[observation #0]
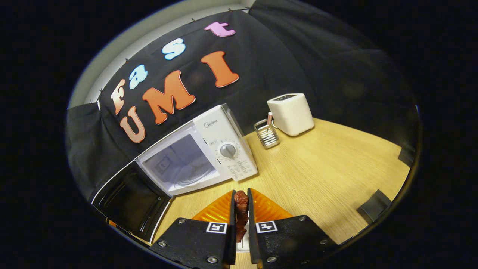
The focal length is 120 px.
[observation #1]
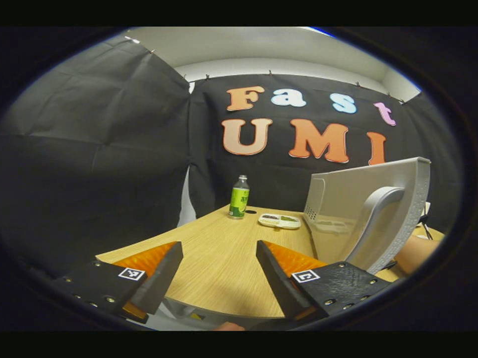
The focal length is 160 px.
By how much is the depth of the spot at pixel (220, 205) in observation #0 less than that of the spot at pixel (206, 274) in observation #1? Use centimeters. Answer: 12.1
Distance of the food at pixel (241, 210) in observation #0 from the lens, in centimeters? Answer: 9.5
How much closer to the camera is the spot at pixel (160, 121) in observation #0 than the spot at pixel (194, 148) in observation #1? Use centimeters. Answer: 46.1
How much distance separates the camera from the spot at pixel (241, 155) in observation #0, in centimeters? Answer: 31.7
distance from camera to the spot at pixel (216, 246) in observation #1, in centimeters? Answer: 33.8
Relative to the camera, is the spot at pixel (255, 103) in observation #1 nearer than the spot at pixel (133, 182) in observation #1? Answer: nope
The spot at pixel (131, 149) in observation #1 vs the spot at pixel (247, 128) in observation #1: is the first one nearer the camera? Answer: yep
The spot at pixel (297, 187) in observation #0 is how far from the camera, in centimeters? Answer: 23.9
